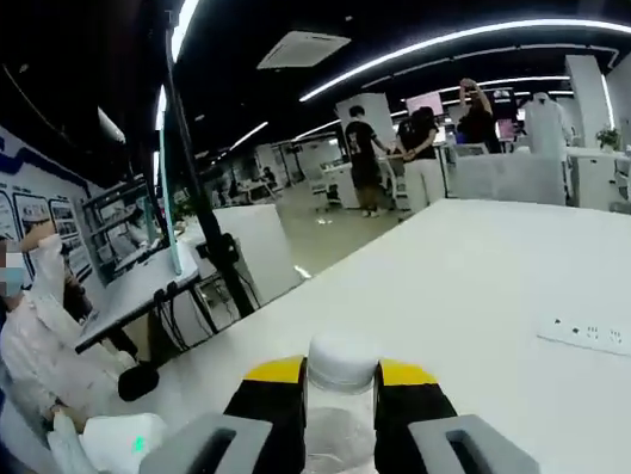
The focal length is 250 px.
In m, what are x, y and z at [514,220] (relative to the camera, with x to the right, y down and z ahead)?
(0.530, -0.053, 0.520)

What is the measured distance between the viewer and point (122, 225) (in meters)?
3.079

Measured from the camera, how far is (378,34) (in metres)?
2.598

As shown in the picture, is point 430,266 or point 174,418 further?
point 430,266

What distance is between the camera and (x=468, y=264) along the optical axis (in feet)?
1.365

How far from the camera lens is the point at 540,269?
312mm

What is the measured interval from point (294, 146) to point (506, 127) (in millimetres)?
3935

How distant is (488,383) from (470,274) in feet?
0.788

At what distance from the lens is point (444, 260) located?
457 mm

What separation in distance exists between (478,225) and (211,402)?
2.288 feet

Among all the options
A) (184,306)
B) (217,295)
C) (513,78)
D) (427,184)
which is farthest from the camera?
(513,78)

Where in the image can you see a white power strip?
[610, 337]

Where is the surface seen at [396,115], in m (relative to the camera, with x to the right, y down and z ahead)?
(1.673, -2.630, 4.741)

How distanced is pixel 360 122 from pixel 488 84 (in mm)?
2858

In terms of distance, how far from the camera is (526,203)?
1.957 feet

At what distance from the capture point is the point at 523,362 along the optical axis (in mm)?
185

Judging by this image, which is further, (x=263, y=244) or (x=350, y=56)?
(x=350, y=56)

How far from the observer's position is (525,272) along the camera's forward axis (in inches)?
12.73

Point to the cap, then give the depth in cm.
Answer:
(341, 356), 10.4 cm
